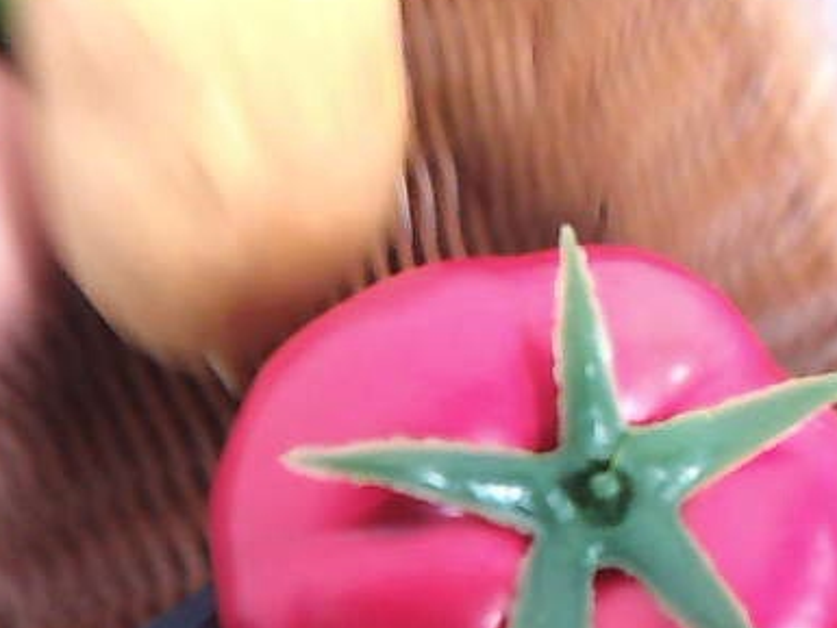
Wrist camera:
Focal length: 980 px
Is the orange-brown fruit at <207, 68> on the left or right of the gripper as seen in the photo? I'm going with left.
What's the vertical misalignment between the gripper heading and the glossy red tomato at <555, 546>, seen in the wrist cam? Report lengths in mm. Approximately 14 mm up.
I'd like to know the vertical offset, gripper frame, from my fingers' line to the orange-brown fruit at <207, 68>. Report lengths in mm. Offset is 59 mm up.
